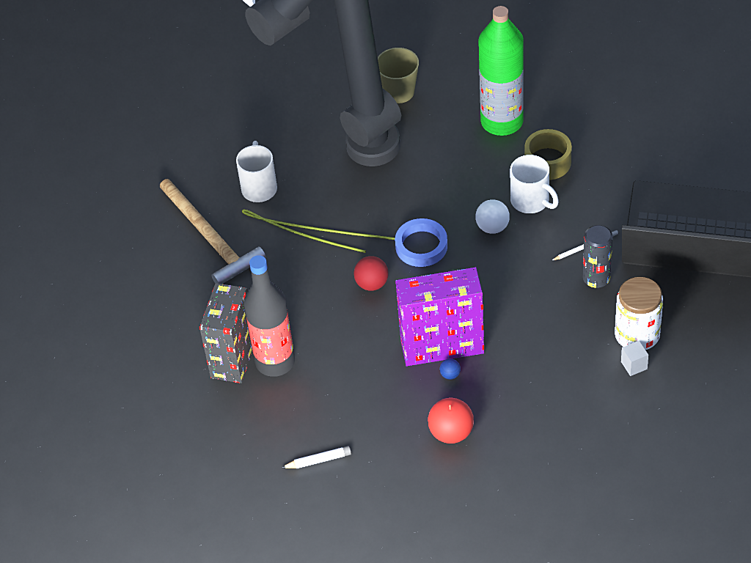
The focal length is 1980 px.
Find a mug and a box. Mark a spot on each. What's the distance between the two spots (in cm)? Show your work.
Mug: pixel (531, 185), depth ≈ 385.4 cm
Box: pixel (441, 316), depth ≈ 360.8 cm
Gap across the image ≈ 31.1 cm
Depth gap = 385.4 − 360.8 = 24.6 cm
Distance = √(gap across the image² + depth gap²) = √(31.1² + 24.6²) = 39.7 cm
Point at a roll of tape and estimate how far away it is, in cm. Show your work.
Pixel: (421, 227)
Edges: (395, 242), (447, 242)
Size in pixels = 447 − 395 = 52 px
Physical size ≈ 10.0 cm
Depth = focal length × physical size / size in pixels = 1980 × 10.0 / 52 = 380.8 cm
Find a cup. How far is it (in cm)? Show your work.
Pixel: (398, 72)
Edges: (396, 48), (404, 101)
Size in pixels = √((404 − 396)² + (101 − 48)²) = 54 px
Physical size ≈ 11.3 cm
Depth = focal length × physical size / size in pixels = 1980 × 11.3 / 54 = 414.3 cm
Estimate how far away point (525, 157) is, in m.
3.899
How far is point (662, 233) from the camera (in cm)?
364.0
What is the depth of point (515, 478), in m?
3.551
